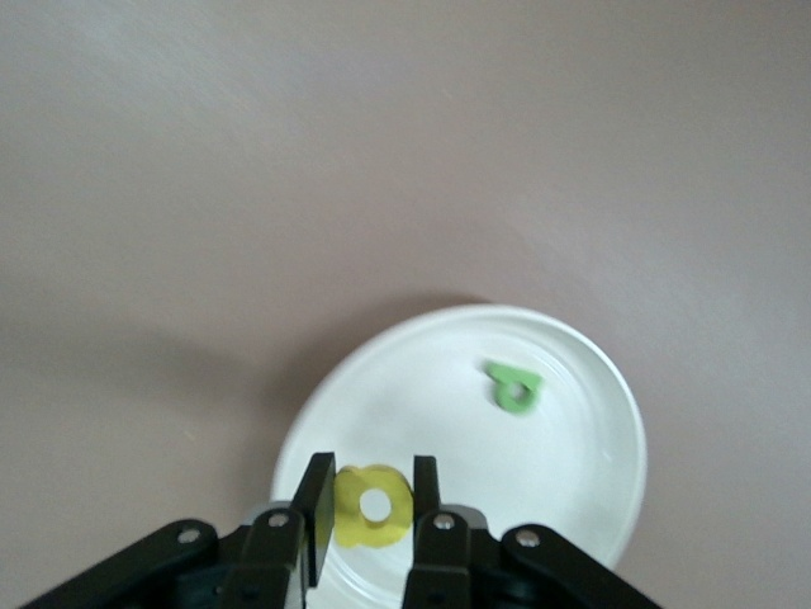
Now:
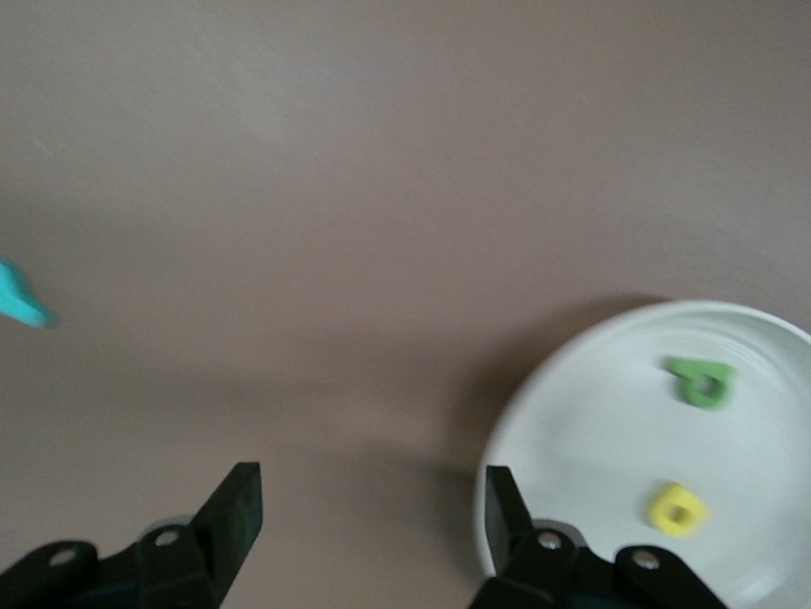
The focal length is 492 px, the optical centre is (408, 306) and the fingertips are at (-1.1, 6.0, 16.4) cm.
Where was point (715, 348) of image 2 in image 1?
[530, 357]
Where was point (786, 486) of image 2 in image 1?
[574, 494]
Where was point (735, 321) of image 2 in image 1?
[552, 335]
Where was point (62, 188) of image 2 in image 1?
out of view
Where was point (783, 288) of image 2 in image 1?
[597, 313]
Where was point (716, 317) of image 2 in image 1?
[535, 328]
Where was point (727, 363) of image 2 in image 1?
[539, 374]
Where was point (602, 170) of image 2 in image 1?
[455, 169]
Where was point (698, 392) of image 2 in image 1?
[510, 398]
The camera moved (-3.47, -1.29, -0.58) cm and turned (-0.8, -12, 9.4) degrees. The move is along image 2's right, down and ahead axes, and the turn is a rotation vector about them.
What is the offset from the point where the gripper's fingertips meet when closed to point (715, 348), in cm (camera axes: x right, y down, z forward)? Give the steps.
Same point in image 1: (530, 357)
Lens distortion: small
With the camera's turn undone = (530, 357) rotated by (0.8, 12, -9.4) degrees = (653, 323)
Disparity in x = 653 - 715 = -62 px
Pixels from centre = 653 - 408 = 245 px
Depth = (focal length * move right - pixels from centre * move ahead) / disparity = (492 * (-3.47) - 245 * (-0.58)) / (-62) = (-1707.24 - (-142.1)) / (-62) = -1565.14 / (-62) = 25.2 cm
Right of the camera = (x - centre x) * depth / focal length = (715 - 408) * 25.2 / 492 = 15.7 cm
Down from the camera = (y - centre y) * depth / focal length = (348 - 306) * 25.2 / 492 = 2.2 cm
From the fingertips = (right, down, depth) - fingertips = (15.7, 2.2, 25.2) - (-1.1, 6.0, 16.4) = (16.8, -3.8, 8.8) cm
Between the fingers? no
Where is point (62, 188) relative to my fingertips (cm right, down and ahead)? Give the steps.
Same point in image 1: out of view, so can't triangulate
Depth by eye ≈ 22.5 cm
Right of the camera ≈ -16.0 cm
Down from the camera ≈ -5.5 cm
From the fingertips = (right, down, depth) - fingertips = (-16.0, -5.5, 22.5) - (-1.1, 6.0, 16.4) = (-14.9, -11.5, 6.1) cm
Between the fingers? no
